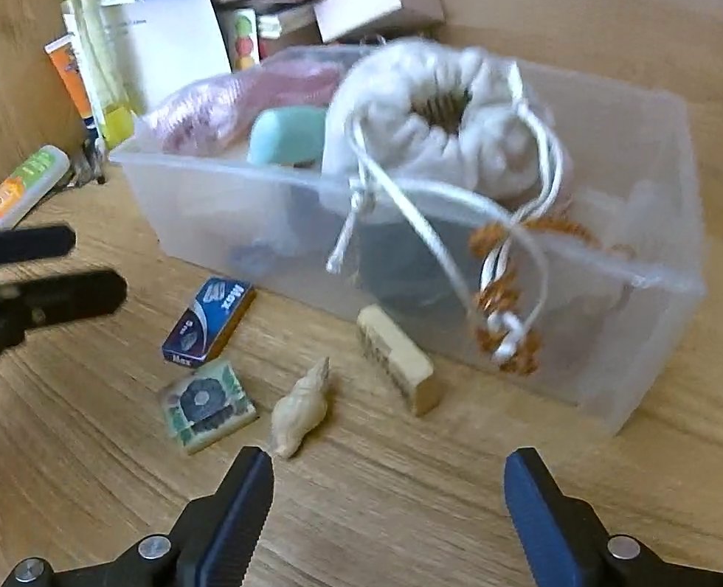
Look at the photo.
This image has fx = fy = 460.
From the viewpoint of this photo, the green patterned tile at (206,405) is 16 cm away.
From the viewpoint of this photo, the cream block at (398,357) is 16 cm away.
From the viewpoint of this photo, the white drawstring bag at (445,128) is 14 cm away.
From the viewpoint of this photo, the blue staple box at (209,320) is 20 cm away.
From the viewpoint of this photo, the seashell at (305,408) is 16 cm away.
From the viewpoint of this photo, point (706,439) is 14 cm away.
